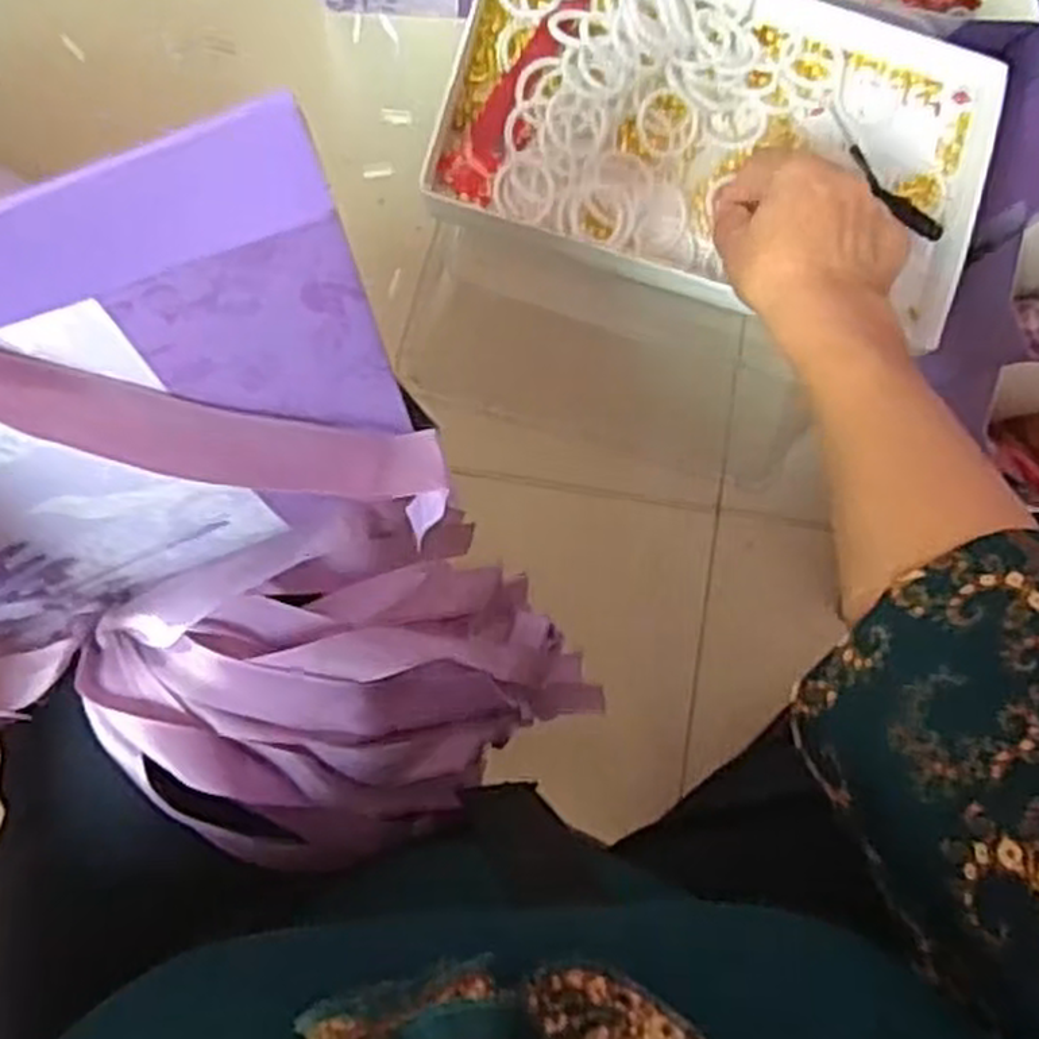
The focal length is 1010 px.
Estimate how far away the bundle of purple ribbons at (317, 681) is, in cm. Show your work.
Edge pixels: (175, 820), (525, 579)
Actual size ~ 17.3 cm
Size in the image = sqrt((525 - 175)**2 + (820 - 579)**2) = 425 px
Depth = focal length * actual size / size in the image = 1010 * 17.3 / 425 = 41.1 cm
